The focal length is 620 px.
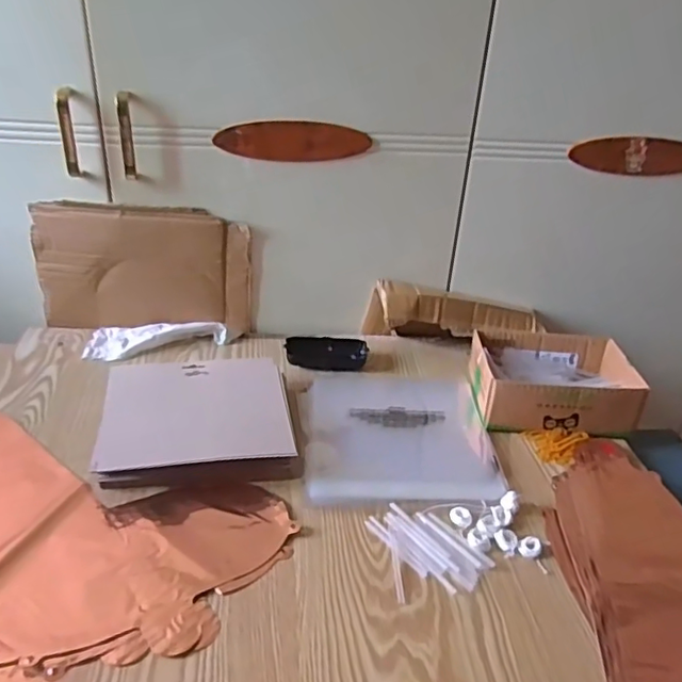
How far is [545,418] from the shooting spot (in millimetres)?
733

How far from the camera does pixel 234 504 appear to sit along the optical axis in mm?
613

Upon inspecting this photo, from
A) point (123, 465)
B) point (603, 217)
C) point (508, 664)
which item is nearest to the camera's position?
point (508, 664)

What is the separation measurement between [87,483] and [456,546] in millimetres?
374

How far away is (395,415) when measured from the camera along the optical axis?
75.2cm

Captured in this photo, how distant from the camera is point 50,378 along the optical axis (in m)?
0.777

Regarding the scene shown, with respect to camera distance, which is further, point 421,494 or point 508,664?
point 421,494

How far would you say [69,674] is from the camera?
461 millimetres

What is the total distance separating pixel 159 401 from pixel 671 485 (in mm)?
581

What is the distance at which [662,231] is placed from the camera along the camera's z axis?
3.002ft

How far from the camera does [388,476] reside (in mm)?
665

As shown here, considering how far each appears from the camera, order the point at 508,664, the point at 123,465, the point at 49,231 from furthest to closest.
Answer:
the point at 49,231 > the point at 123,465 > the point at 508,664

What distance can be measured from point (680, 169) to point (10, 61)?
0.934 metres

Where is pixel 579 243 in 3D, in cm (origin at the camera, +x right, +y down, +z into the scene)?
(35.1, -14.4, 90.7)

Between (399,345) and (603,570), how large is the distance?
0.407 metres

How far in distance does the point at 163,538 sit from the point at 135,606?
0.228ft

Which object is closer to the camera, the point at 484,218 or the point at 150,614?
the point at 150,614

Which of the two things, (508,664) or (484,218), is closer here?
(508,664)

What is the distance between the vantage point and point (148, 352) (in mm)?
836

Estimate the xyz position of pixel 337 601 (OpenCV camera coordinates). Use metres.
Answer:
(-0.003, 0.223, 0.528)

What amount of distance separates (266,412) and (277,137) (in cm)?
35.5

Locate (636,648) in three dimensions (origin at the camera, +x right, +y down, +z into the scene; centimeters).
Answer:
(24.2, 25.1, 50.4)

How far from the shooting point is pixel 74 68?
2.829 ft
